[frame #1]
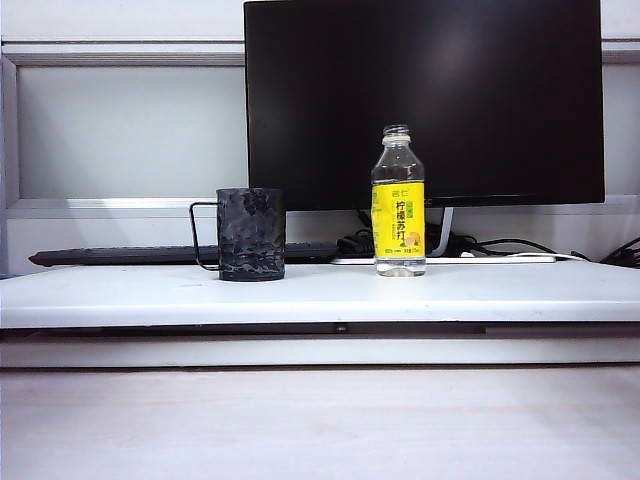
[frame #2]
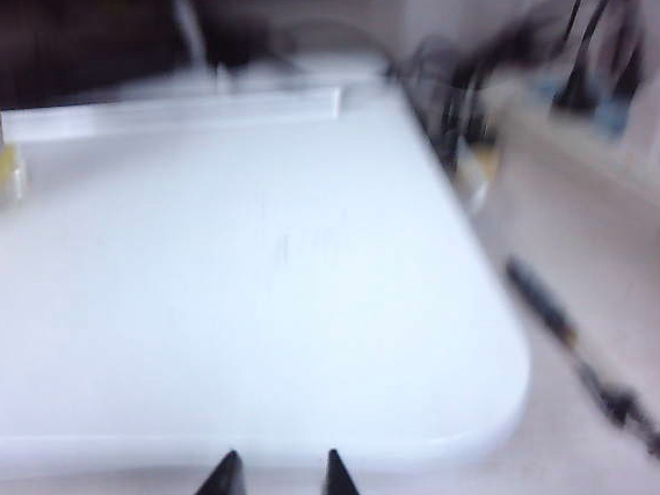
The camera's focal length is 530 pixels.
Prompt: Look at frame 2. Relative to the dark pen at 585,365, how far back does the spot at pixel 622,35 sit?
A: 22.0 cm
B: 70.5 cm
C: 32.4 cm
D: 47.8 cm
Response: A

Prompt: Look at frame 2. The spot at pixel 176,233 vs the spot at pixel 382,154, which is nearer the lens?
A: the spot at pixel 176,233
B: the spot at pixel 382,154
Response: A

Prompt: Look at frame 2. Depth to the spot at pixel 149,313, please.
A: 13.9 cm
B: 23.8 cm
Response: B

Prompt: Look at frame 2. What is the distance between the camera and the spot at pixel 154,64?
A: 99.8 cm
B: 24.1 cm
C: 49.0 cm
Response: C

